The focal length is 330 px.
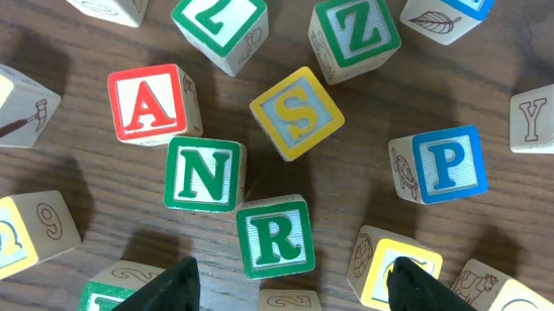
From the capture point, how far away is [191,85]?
6.25 inches

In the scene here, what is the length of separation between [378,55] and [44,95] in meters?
0.15

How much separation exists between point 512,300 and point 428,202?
57 mm

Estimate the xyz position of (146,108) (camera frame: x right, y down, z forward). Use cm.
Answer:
(-5.4, -1.9, 13.8)

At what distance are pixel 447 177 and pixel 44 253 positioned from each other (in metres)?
0.17

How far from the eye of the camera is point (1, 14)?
0.556ft

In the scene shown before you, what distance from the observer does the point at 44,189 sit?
167 millimetres

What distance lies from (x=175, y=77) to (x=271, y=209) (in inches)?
2.66

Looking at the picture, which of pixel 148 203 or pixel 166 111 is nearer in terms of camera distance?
pixel 166 111

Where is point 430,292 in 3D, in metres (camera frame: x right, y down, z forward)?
(0.033, 0.030, 0.069)

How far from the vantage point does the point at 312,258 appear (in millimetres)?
136

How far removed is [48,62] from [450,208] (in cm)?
21.8

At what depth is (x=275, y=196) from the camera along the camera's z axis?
16.7 centimetres

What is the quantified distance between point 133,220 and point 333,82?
12.1 centimetres

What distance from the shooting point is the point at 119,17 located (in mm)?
160

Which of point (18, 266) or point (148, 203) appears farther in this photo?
point (148, 203)

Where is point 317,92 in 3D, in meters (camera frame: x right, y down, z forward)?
(0.017, -0.027, 0.138)

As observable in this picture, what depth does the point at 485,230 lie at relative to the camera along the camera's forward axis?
16.6cm

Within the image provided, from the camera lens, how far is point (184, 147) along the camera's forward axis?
13.7cm

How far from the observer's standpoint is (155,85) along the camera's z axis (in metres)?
0.14

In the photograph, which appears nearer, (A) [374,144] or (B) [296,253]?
(B) [296,253]
